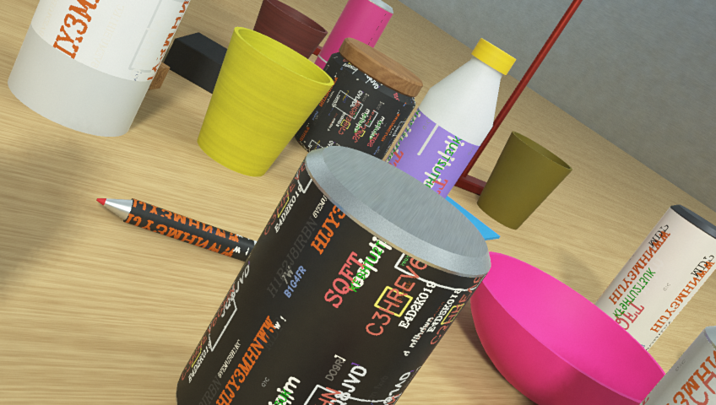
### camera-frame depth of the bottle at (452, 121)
49.5 centimetres

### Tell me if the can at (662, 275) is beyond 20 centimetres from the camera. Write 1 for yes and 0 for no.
1

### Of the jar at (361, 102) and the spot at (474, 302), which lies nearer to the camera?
the spot at (474, 302)

